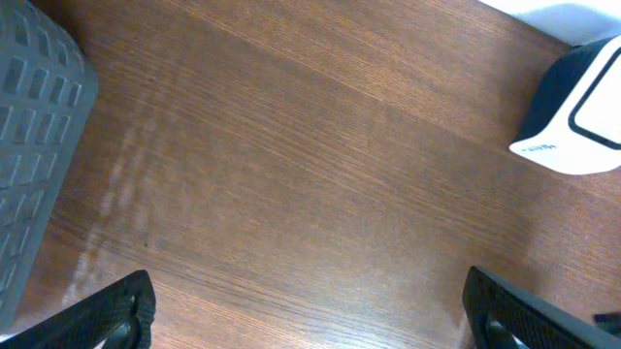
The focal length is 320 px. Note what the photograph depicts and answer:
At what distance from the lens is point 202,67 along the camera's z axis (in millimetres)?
338

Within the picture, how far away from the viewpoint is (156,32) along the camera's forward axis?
0.333 metres

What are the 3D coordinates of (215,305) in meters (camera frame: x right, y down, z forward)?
(-0.107, 0.145, 0.349)

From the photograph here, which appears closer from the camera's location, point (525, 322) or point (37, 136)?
point (525, 322)

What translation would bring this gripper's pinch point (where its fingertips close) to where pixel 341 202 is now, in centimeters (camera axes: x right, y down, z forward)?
(3.4, -0.4, 26.0)

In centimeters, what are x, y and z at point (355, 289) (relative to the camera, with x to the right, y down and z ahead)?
(5.0, 13.1, 36.0)

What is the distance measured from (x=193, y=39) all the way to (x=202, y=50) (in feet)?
0.050

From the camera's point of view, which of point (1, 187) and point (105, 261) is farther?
point (105, 261)

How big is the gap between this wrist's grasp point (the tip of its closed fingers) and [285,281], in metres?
0.274

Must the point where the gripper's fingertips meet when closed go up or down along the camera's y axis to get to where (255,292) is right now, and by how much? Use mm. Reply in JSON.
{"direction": "down", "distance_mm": 97}

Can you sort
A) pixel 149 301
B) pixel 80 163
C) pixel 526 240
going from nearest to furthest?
pixel 149 301
pixel 80 163
pixel 526 240

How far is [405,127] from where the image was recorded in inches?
14.04

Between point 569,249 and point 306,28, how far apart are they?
40.6 cm

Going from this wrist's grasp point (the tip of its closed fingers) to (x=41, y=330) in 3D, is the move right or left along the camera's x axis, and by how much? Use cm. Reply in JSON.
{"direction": "left", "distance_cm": 5.4}

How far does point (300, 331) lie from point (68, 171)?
0.307 m

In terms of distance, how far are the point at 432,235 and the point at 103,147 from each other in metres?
0.377

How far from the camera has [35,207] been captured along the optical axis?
0.951 feet

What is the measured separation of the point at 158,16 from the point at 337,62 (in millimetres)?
197

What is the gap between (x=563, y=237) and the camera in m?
0.376

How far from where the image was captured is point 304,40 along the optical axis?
345 millimetres

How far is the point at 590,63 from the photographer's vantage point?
28.1 centimetres

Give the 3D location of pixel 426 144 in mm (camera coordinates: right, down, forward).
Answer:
(131, -35, 359)

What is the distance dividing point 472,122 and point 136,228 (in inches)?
15.52

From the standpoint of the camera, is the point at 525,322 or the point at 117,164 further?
the point at 117,164

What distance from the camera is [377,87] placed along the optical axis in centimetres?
35.3

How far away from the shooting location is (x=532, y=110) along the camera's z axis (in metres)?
0.352

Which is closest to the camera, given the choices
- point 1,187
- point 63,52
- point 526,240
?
point 1,187
